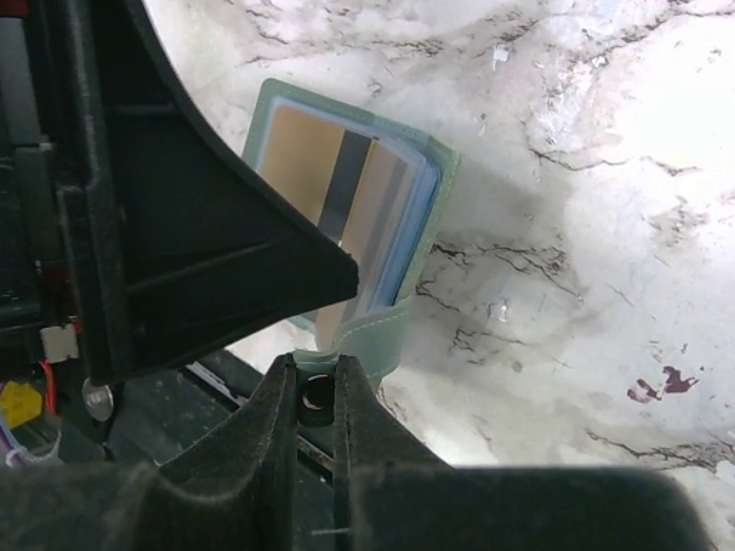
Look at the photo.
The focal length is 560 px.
Operator: In terms of depth, which comes first from the camera: pixel (572, 113) or pixel (130, 547)?
Robot: pixel (130, 547)
Operator: What distance separates pixel (724, 367) from the camera, in m?
Robot: 0.187
Operator: At what distance from the camera does pixel (295, 412) appear, in m?
Robot: 0.105
Operator: need distance pixel (572, 113) to pixel (724, 367)
Use m.
Robot: 0.100
Operator: Could you tell me how far apart pixel (375, 457) and pixel (482, 288) really are, in m?
Robot: 0.151
Operator: Please estimate how far pixel (295, 412) lies from pixel (564, 321). Use m.
Robot: 0.137
Operator: How far back from the lens is pixel (564, 321), in m?
Robot: 0.211
Operator: How far into the scene is pixel (375, 457), counting from the camera, in m?
Robot: 0.082
